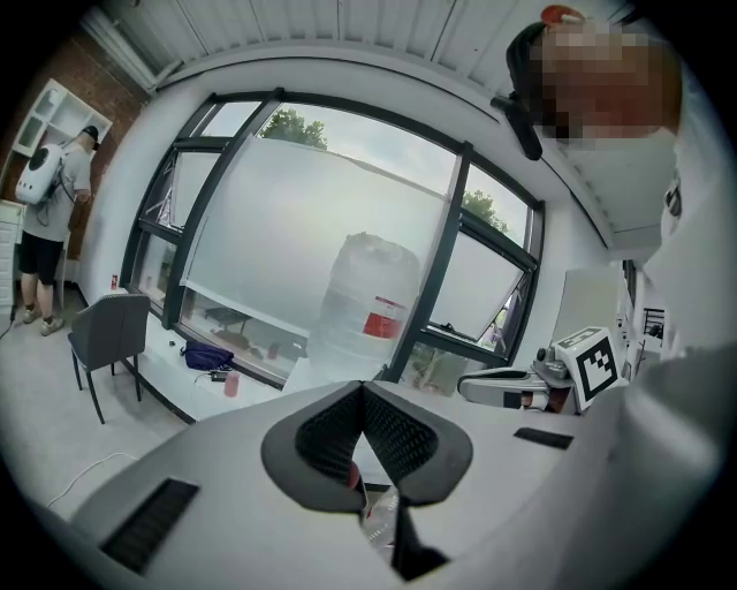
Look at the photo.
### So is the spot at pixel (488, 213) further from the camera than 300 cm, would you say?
No.

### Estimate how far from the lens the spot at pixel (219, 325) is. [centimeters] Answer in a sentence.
From where the picture was taken, the spot at pixel (219, 325) is about 107.8 cm away.

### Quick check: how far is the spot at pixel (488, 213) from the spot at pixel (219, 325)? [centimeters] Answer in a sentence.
Measured point to point, the spot at pixel (488, 213) and the spot at pixel (219, 325) are 232.9 cm apart.

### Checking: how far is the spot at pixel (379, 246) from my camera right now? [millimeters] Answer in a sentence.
Measured from the camera, the spot at pixel (379, 246) is 442 mm away.

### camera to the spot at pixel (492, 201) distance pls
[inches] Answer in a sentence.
In this image, the depth of the spot at pixel (492, 201) is roughly 47.6 in.

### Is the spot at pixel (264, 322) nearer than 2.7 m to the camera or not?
Yes.

